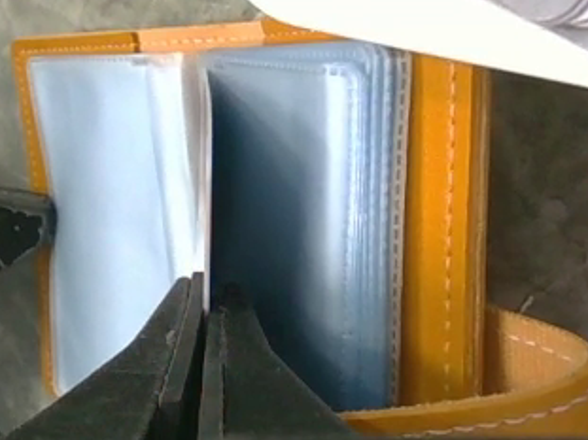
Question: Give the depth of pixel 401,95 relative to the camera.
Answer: 5.1 in.

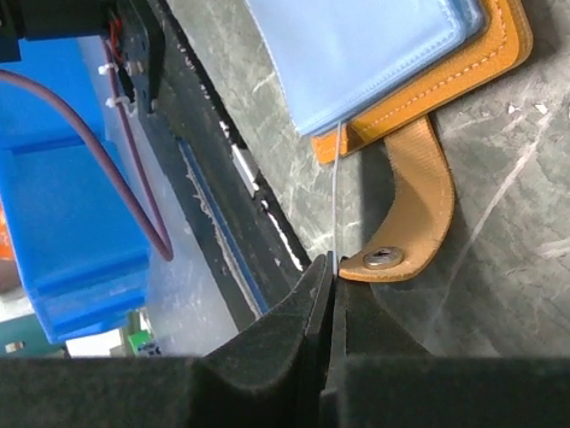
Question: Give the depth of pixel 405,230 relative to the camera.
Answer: 5.5 in.

